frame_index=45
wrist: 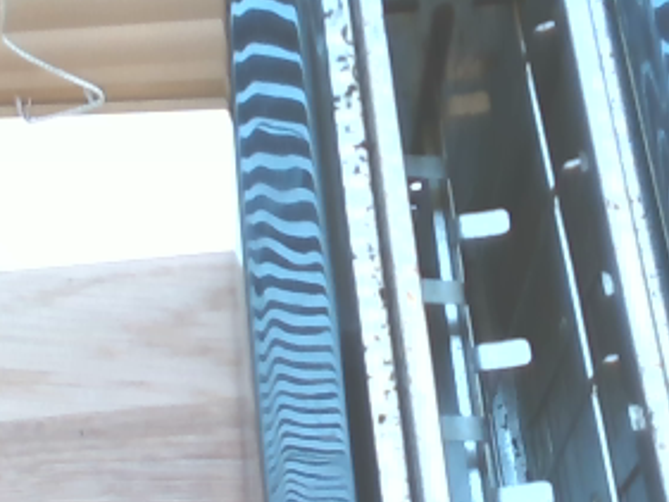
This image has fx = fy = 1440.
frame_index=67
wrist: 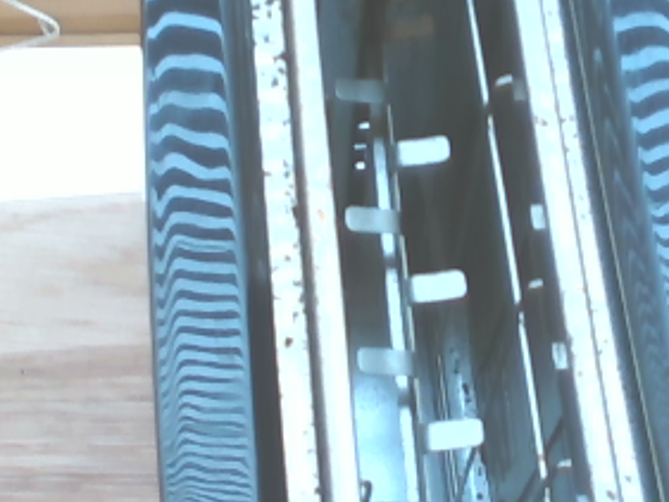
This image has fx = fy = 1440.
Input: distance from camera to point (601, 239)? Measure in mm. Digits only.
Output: 217
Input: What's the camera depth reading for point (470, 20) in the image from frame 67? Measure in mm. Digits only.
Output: 258
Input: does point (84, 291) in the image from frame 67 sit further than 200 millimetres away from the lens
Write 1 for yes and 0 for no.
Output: 1
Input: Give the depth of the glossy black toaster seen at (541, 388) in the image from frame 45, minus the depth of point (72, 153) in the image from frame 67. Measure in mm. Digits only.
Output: -130
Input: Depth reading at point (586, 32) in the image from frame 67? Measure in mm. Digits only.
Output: 233
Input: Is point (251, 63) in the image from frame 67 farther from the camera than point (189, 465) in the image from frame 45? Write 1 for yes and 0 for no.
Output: 0
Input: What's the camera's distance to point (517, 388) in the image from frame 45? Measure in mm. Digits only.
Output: 281
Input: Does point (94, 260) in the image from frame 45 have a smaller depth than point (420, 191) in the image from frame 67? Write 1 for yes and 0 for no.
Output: 0
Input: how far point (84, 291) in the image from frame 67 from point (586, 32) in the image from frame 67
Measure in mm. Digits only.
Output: 180
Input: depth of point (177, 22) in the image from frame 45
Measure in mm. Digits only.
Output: 417
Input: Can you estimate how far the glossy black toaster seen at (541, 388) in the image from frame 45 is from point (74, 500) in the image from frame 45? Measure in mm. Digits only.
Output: 145
